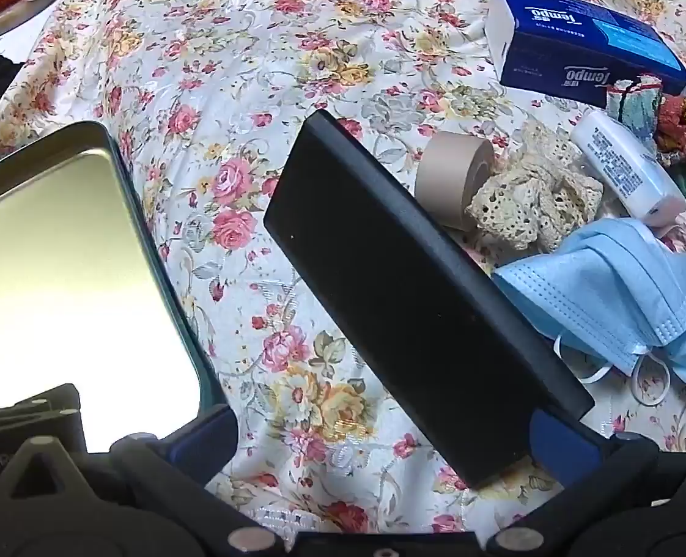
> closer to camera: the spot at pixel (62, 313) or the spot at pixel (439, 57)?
the spot at pixel (62, 313)
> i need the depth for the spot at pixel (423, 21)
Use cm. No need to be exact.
34 cm
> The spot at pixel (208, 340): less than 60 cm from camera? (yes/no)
yes
